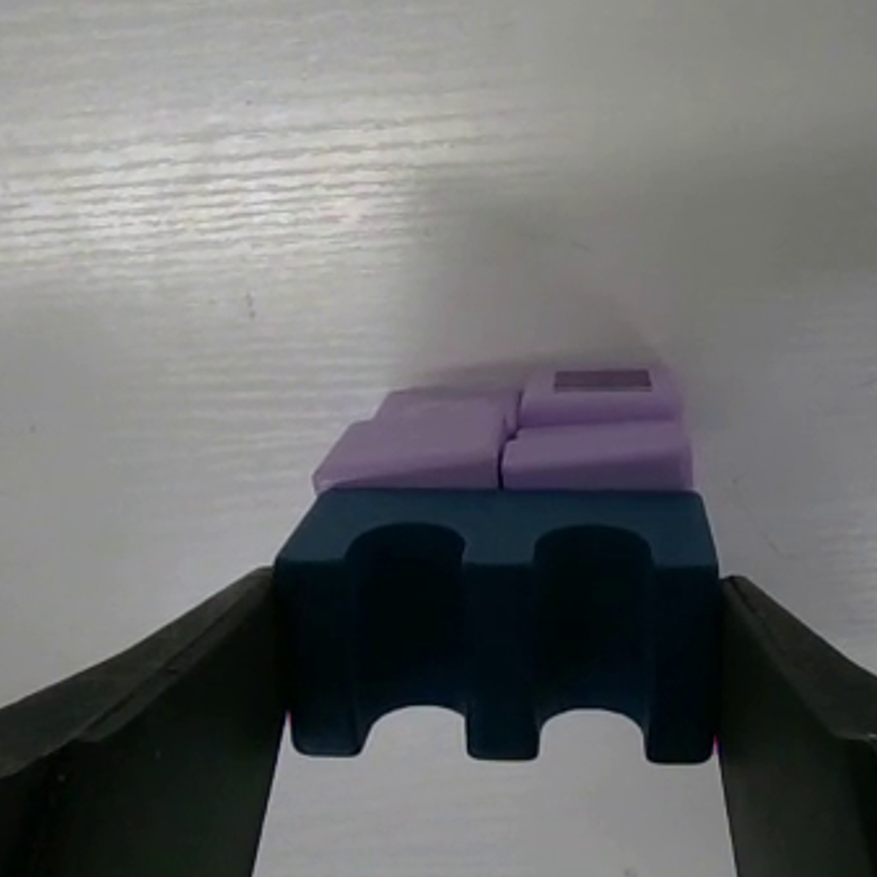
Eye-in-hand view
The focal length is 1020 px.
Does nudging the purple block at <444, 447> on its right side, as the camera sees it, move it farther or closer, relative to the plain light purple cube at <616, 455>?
farther
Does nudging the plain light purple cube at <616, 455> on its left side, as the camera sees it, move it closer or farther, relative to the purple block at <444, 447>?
farther
